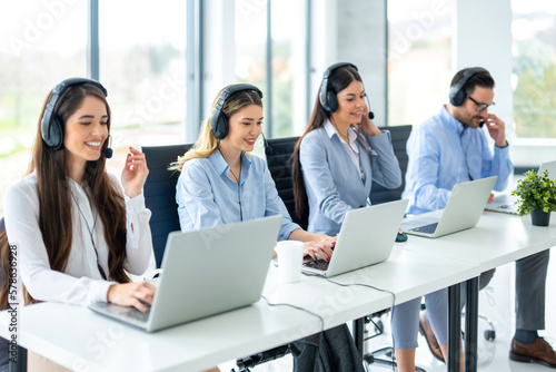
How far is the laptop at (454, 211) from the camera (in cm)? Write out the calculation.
Opposite edges: (408, 234), (496, 176)
Physical size ≈ 37.7 cm
Apparent size = √((496 - 408)² + (234 - 176)²) = 105 px
Focal length ≈ 660 px
Distance from the camera = focal length × physical size / apparent size = 660 × 37.7 / 105 = 237.0 cm
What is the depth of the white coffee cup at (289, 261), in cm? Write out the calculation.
Opposite edges: (289, 240), (289, 282)
Physical size ≈ 11.4 cm
Apparent size = 282 - 240 = 42 px
Distance from the camera = focal length × physical size / apparent size = 660 × 11.4 / 42 = 179.1 cm
